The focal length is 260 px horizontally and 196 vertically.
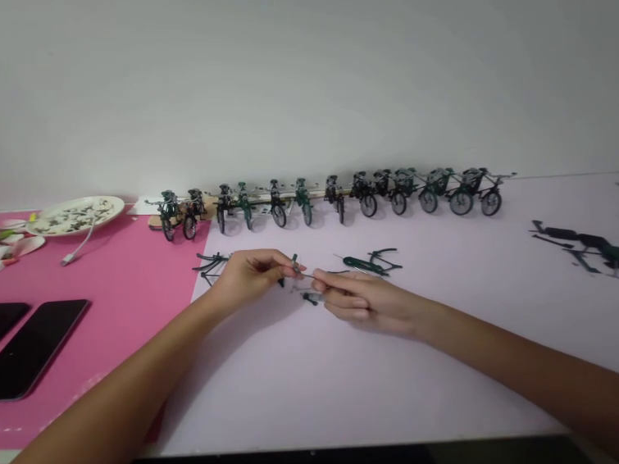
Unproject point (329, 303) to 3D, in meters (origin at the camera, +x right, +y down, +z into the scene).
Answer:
(0.022, 0.115, 0.320)

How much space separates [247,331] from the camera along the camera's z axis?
1.136ft

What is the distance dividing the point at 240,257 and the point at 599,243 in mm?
656

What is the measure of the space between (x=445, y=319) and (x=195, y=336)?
272mm

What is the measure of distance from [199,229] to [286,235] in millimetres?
199

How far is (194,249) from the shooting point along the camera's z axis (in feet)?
1.68

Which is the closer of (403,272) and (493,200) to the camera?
(403,272)

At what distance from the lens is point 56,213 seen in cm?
54.8

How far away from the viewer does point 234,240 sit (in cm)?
51.5

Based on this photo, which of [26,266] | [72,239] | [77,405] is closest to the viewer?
[77,405]

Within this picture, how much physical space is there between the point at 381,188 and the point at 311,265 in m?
0.35

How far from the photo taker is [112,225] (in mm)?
559

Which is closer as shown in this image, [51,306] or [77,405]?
[77,405]

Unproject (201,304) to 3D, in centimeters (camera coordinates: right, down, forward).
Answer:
(-12.7, 11.3, 28.8)

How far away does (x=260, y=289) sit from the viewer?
12.34 inches

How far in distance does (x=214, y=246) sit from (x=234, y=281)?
22.0 centimetres

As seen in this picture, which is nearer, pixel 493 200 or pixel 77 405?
pixel 77 405

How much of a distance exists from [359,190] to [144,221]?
53.4cm

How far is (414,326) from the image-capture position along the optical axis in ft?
1.01

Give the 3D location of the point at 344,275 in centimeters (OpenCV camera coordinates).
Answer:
(4.2, 7.3, 33.8)

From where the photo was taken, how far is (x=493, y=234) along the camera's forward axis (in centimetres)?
56.8

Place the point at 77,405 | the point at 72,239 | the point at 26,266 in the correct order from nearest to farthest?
the point at 77,405 → the point at 26,266 → the point at 72,239

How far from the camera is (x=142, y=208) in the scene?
0.62 metres
